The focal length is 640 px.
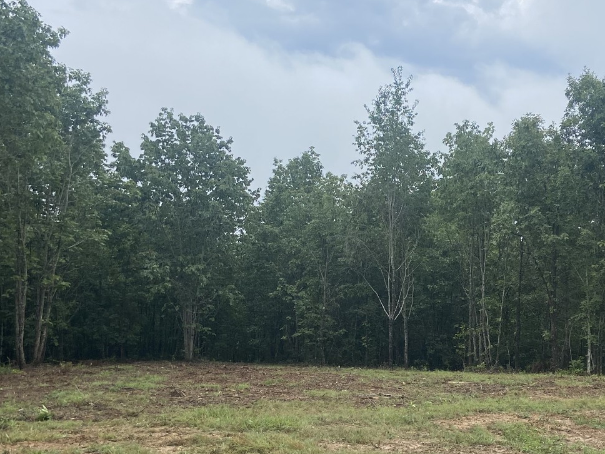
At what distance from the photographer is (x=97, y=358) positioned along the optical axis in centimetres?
3926

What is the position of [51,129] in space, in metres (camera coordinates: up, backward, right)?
(2.94, -21.25, -7.59)

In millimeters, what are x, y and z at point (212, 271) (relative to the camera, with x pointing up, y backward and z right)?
(-2354, -33794, -4457)

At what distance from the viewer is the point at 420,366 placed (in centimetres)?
3478

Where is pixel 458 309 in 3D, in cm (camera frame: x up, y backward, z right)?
(-471, -3531, 888)

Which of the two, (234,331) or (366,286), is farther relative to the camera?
(234,331)

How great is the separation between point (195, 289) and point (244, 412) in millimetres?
20730

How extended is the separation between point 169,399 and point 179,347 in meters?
26.9

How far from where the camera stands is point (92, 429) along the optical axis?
36.9 feet

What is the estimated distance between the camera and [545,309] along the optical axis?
30.7 metres

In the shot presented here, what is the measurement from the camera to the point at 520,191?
90.4 feet

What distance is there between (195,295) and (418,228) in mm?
11705

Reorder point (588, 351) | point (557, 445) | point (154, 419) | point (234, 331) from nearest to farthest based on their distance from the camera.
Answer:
point (557, 445) < point (154, 419) < point (588, 351) < point (234, 331)

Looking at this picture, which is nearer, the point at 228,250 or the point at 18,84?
the point at 18,84

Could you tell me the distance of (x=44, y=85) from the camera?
66.9 ft

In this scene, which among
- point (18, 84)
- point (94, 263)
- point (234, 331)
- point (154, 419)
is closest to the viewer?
point (154, 419)

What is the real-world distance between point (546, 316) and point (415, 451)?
2407cm

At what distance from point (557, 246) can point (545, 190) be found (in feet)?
8.27

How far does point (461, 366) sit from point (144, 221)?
18.5 metres

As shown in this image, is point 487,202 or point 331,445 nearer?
point 331,445

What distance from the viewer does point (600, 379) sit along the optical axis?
21.7 metres

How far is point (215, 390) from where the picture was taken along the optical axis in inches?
684

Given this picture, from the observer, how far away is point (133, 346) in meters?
42.2
